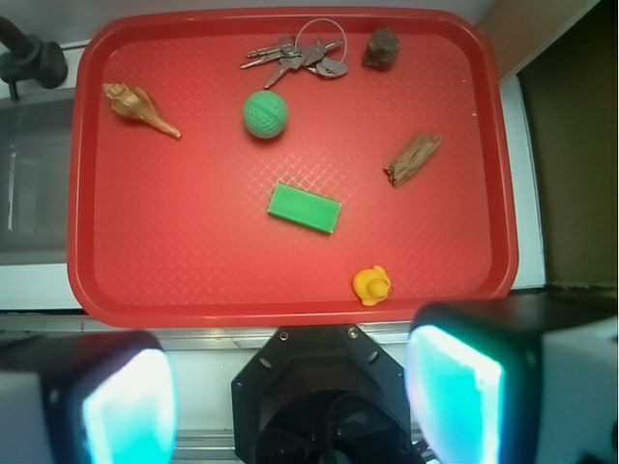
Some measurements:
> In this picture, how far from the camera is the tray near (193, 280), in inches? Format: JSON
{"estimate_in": 11.3}
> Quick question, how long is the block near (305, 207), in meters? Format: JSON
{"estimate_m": 0.062}
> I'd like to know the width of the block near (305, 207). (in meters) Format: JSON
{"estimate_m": 0.030}
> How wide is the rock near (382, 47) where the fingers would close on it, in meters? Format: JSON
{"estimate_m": 0.029}
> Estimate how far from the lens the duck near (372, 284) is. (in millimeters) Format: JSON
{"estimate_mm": 275}
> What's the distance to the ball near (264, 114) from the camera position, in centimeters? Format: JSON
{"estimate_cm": 26.4}
